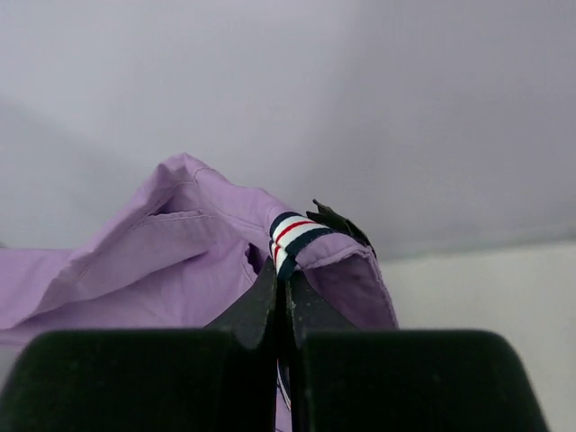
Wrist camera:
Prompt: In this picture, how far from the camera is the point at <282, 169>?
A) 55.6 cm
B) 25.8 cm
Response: A) 55.6 cm

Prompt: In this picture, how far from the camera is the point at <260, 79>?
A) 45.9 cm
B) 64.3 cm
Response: A) 45.9 cm

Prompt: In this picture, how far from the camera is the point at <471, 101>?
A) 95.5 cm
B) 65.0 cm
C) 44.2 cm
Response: C) 44.2 cm

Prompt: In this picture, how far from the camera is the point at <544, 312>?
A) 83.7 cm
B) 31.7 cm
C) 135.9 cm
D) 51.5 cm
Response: D) 51.5 cm

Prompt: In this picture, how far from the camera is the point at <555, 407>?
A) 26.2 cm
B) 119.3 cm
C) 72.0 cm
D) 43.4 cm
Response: D) 43.4 cm

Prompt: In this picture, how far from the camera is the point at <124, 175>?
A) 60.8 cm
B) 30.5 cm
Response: A) 60.8 cm

